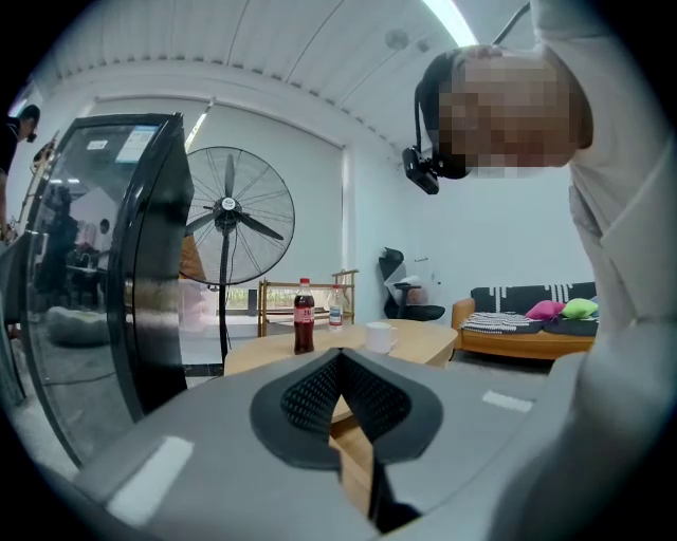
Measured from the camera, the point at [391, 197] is 2098 millimetres away.
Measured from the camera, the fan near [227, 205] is 635 millimetres away.
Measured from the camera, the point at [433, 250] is 1926 millimetres away.
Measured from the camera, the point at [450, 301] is 1712 millimetres away.
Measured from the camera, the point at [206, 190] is 622 millimetres away.
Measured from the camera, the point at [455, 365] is 1061 millimetres away.
